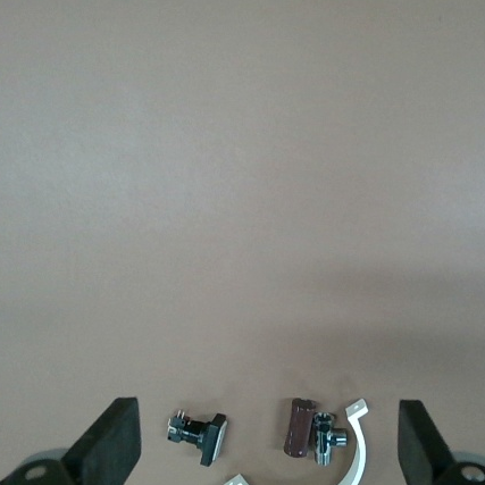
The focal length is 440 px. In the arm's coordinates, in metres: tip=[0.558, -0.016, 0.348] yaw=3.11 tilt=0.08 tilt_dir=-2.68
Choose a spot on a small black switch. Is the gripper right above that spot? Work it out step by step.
Small black switch: pixel (199, 434)
Spot straight below the gripper: (266, 297)
Gap right in the picture ≈ -0.080 m
Gap up in the picture ≈ -0.154 m
Picture right, in the arm's axes = (cos(yaw), sin(yaw)) = (cos(3.11), sin(3.11)) = (-1.000, 0.032)
Picture up, in the arm's axes = (-sin(yaw), cos(yaw)) = (-0.032, -1.000)
Move = gap right × picture right + gap up × picture up = -0.080 × (-1.000, 0.032) + (-0.154) × (-0.032, -1.000) = (0.085, 0.151) m
New position = tip + move = (0.558, -0.016) + (0.085, 0.151) = (0.643, 0.135) m
Length of the move = √(0.085² + 0.151²) = 0.173 m
Lined up (within 0.02 m)? 0.173 ≥ 0.02, so no
